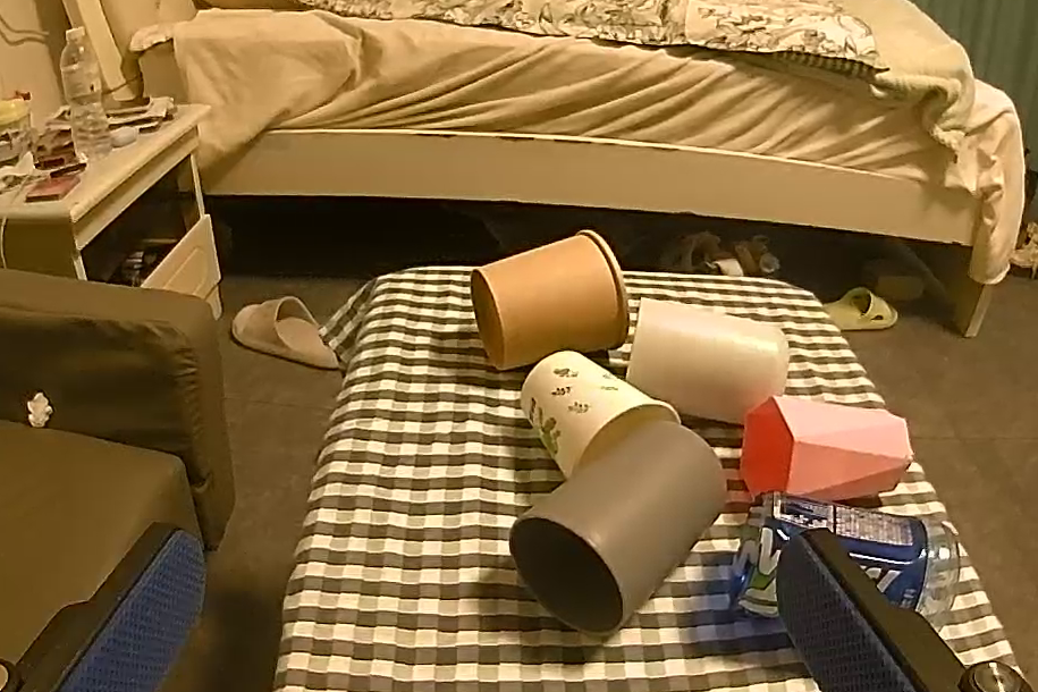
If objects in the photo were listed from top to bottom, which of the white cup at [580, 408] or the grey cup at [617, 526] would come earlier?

the white cup

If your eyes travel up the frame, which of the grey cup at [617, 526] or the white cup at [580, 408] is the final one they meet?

the white cup

